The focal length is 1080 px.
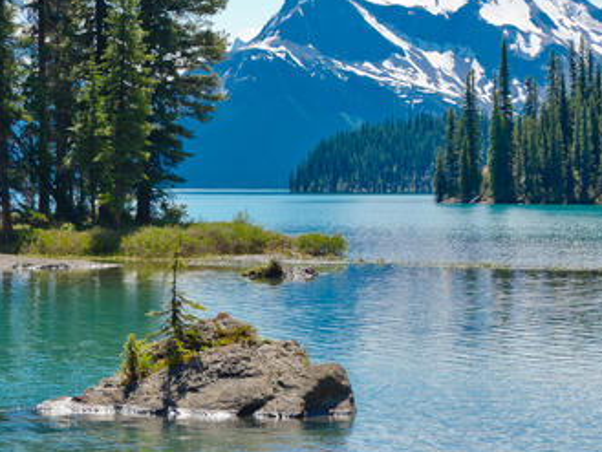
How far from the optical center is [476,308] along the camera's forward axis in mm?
45337

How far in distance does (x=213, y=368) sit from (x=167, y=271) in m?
31.5

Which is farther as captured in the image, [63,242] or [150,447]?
[63,242]

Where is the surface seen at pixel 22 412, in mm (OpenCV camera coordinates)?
(-6159, 4139, 23841)

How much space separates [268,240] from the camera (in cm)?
6815

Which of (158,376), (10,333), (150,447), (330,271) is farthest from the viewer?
(330,271)

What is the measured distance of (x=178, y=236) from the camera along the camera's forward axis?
199ft

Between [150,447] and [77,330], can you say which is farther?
[77,330]

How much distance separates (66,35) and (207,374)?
4530cm

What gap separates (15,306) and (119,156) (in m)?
20.9

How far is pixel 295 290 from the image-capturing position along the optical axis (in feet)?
165

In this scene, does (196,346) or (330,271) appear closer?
(196,346)

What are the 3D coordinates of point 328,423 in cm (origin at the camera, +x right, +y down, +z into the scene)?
(55, 421, 2382)

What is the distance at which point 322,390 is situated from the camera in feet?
81.2

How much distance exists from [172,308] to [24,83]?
41202mm

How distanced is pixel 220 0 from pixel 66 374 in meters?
43.5

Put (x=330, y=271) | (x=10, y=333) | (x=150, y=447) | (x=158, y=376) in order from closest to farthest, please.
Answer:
(x=150, y=447), (x=158, y=376), (x=10, y=333), (x=330, y=271)

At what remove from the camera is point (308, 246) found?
69727mm

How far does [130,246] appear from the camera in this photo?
62.3 m

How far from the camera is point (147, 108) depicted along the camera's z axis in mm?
61978

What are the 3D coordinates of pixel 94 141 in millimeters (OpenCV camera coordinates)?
(-12131, -4906, 62532)

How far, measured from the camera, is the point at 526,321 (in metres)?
41.5

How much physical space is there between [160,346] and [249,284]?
2523 centimetres
